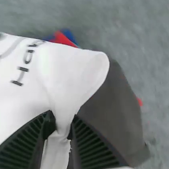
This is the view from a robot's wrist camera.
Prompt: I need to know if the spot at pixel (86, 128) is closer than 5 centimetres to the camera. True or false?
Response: false

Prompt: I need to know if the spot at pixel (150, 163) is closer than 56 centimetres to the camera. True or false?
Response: true

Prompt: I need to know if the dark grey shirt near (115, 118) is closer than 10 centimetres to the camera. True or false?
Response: false

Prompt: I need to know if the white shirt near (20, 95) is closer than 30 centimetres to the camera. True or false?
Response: true

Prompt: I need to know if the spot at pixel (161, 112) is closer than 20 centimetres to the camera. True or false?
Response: false

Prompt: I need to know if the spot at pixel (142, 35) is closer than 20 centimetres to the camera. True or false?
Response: false

